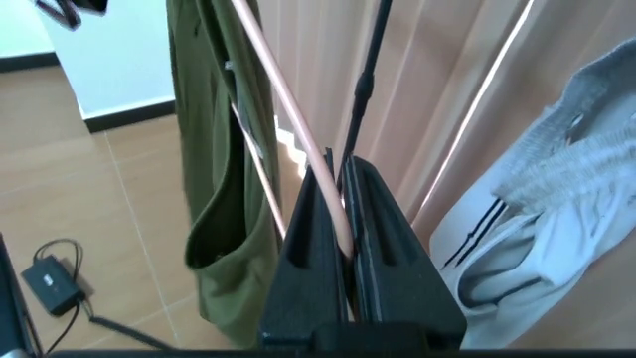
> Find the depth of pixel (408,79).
0.785 metres.
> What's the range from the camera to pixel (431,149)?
0.841 metres.
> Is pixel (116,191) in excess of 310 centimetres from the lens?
No.
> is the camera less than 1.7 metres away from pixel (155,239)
Yes.
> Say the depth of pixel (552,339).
0.769 metres.
